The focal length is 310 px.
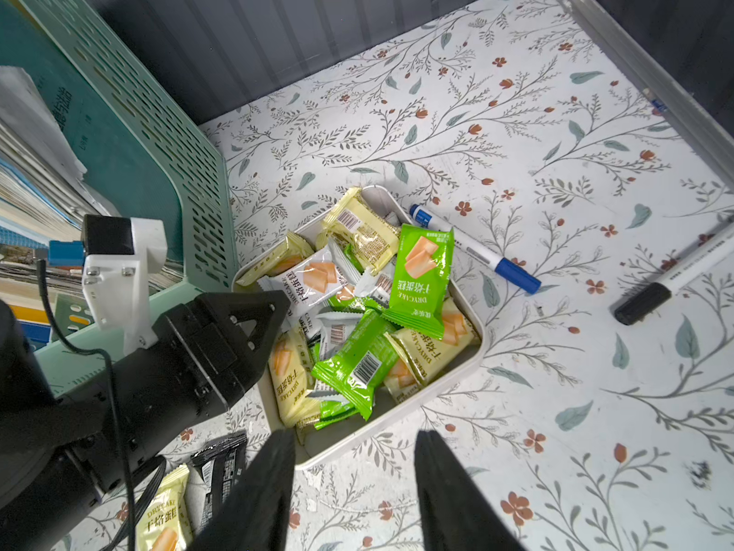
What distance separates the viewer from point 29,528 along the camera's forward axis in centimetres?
13.7

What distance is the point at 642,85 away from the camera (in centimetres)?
34.4

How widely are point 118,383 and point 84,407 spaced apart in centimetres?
2.6

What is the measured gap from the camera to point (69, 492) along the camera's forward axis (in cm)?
14.9

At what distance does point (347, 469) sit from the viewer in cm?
27.2

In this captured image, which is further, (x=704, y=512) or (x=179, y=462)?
(x=179, y=462)

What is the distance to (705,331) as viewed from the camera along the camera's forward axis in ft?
0.803

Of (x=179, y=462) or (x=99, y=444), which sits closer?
(x=99, y=444)

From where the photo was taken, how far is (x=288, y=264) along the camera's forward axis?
1.025 feet

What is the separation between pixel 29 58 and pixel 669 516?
537 millimetres

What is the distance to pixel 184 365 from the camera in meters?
0.193

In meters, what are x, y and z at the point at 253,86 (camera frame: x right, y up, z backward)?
(-0.203, 0.313, -0.535)

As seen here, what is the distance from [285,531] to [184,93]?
0.645m

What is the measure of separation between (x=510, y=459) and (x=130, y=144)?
42.2 cm

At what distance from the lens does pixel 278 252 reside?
308 millimetres

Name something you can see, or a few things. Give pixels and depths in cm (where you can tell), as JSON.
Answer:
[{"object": "blue marker", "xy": [473, 247], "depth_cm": 30.4}, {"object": "storage box", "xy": [340, 432]}, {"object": "black marker", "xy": [694, 261], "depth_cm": 25.1}]

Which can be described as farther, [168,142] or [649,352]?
[168,142]

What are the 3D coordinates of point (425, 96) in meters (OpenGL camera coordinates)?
(0.078, 0.228, -0.420)
